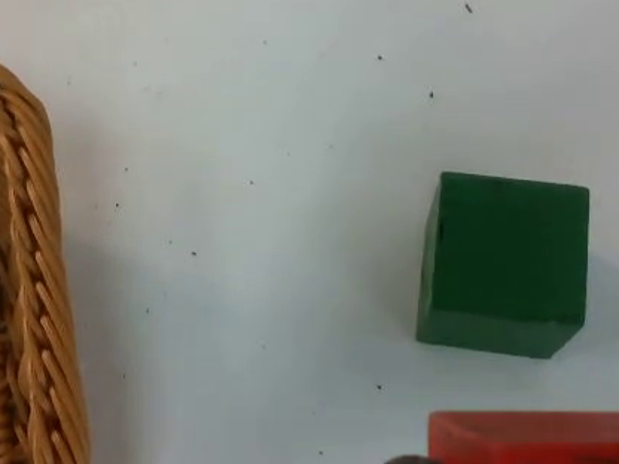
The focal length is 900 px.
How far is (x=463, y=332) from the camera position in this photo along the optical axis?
31.9 centimetres

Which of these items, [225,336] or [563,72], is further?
[563,72]

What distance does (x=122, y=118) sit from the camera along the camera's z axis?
0.375m

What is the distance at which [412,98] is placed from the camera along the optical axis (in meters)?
0.379

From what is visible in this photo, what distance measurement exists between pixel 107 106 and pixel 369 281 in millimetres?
131

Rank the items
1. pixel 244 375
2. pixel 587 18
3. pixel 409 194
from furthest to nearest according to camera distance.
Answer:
pixel 587 18, pixel 409 194, pixel 244 375

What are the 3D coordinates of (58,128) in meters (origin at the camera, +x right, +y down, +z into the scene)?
(-0.103, -0.042, 0.373)

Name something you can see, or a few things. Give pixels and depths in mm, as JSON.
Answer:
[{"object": "basket", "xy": [39, 280], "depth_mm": 282}]

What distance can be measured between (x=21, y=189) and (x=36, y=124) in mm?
24

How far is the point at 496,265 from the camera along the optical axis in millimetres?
301

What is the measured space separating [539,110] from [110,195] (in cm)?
17.7

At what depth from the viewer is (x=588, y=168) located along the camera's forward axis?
368mm

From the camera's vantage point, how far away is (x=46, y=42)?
1.270 feet

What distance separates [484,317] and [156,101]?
0.166 metres

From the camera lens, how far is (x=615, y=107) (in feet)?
1.238

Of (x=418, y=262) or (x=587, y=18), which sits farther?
(x=587, y=18)

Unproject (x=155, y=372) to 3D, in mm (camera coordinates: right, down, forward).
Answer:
(-58, 53, 338)

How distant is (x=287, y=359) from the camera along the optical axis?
0.340 meters
